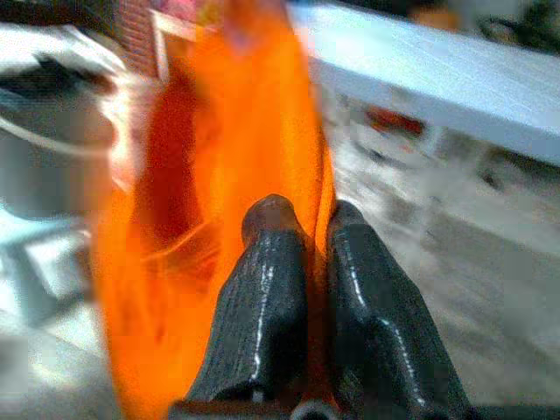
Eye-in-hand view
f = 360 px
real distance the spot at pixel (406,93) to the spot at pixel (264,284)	21.3 inches
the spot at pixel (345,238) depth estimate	2.8 inches
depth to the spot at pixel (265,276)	2.5 inches
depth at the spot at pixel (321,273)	2.9 inches
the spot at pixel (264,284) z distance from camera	2.4 inches
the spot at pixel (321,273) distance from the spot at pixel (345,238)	0.4 inches
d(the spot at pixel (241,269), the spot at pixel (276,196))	1.2 inches
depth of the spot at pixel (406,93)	20.9 inches
